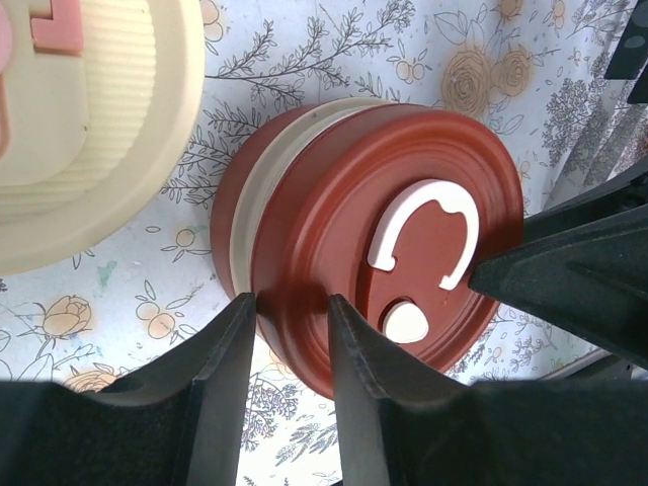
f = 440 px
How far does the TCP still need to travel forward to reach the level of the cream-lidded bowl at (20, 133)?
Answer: About 0.005 m along the axis.
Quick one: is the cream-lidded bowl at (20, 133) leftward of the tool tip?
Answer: Yes.
